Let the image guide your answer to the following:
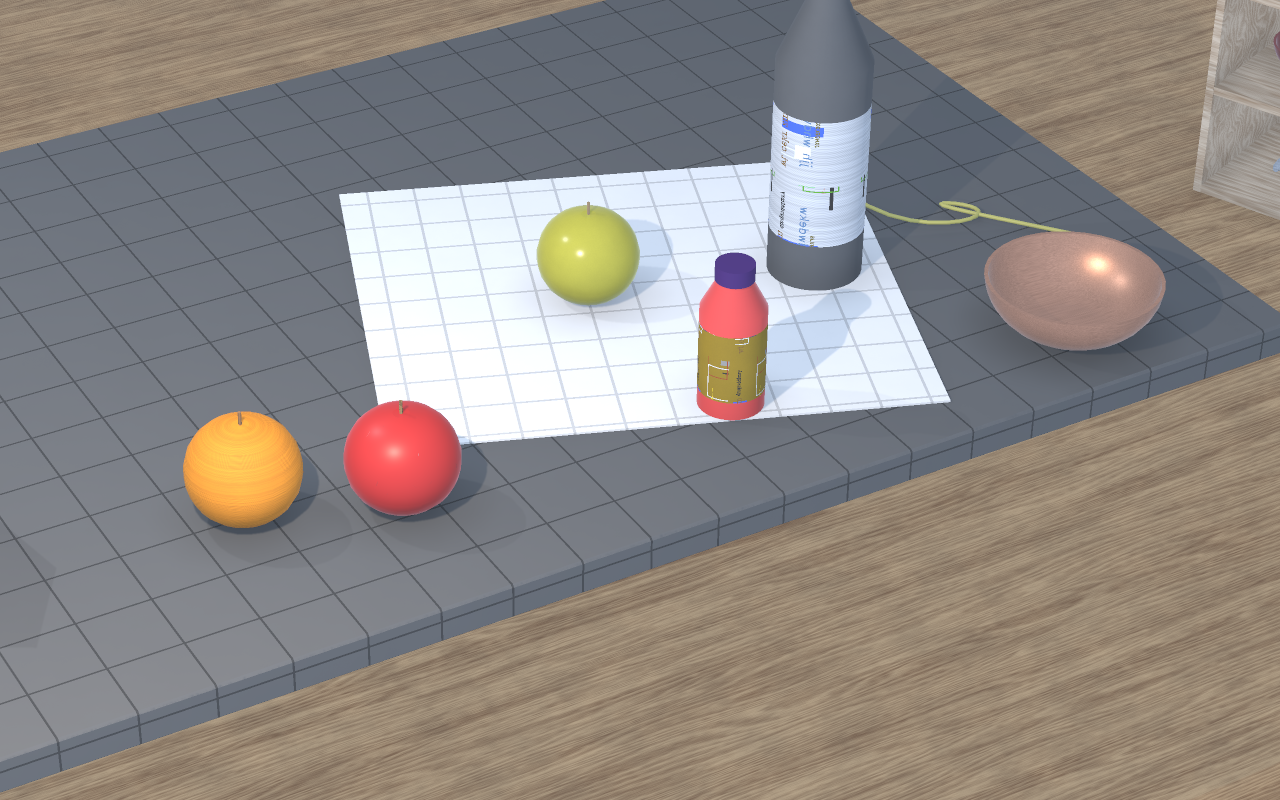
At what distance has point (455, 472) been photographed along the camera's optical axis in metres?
2.190

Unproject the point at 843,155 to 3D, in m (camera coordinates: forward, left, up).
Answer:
(2.402, -0.156, 0.188)

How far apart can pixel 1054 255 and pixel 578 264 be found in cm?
38.0

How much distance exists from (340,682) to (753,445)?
100.8 cm

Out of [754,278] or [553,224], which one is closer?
[754,278]

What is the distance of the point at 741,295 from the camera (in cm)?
226.5

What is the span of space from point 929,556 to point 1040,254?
0.957 m

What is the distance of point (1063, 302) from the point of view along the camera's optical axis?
8.046 ft

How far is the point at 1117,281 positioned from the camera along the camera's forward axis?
2.451 meters

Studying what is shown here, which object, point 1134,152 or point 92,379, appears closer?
point 92,379

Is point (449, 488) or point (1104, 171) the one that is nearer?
point (449, 488)

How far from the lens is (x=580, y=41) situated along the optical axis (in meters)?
2.819

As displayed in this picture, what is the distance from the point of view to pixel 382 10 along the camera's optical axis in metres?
4.438

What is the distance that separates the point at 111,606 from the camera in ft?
6.954

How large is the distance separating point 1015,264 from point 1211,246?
153.6 centimetres

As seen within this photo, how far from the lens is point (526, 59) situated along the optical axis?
2.788 metres

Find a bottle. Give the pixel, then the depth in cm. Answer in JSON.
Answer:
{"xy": [732, 341], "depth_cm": 227.5}

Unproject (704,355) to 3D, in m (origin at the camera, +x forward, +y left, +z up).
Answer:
(2.295, -0.047, 0.033)
